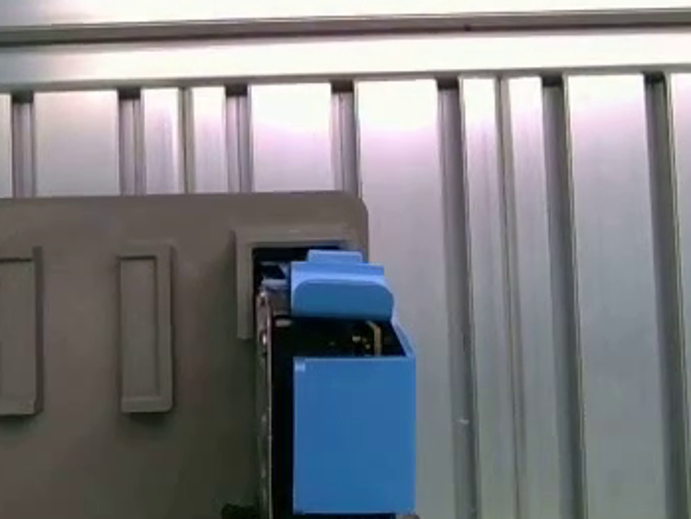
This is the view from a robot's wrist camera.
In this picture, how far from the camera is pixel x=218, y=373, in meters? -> Maybe 0.280m.
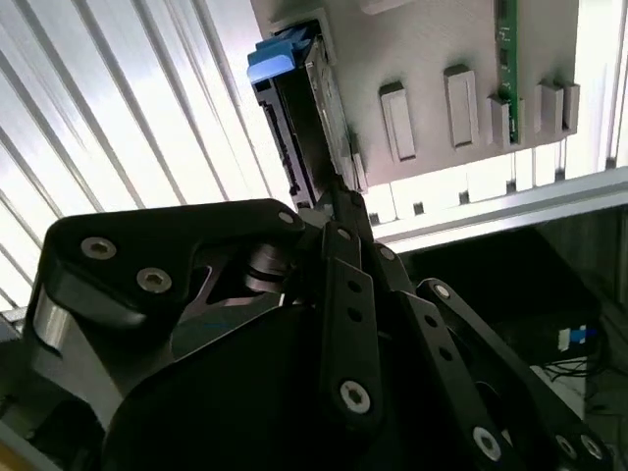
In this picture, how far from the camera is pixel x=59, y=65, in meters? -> Maybe 0.288m.
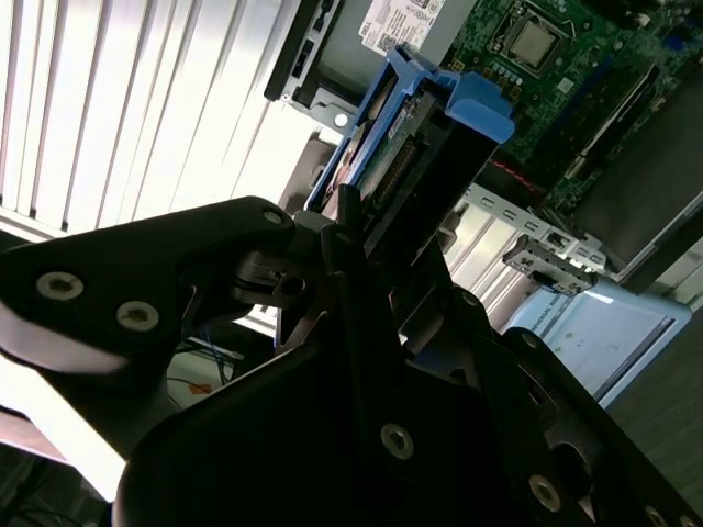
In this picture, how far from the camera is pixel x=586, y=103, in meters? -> Maybe 0.422m.
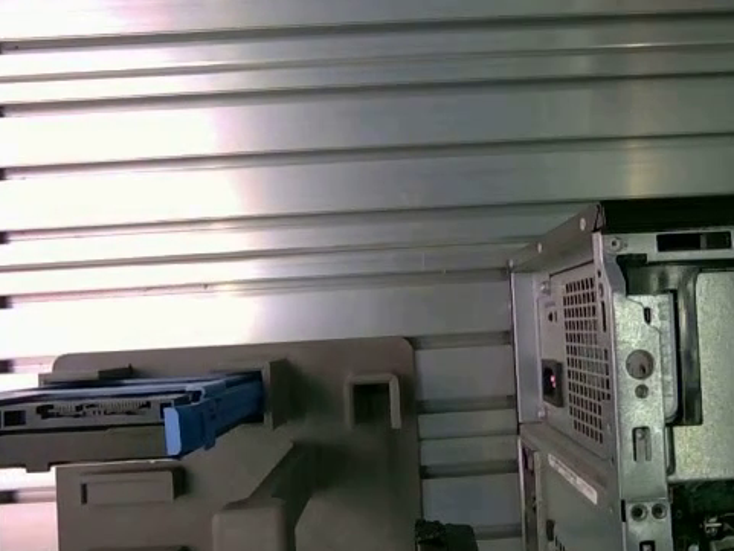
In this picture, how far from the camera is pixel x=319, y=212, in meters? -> Maybe 0.381m.
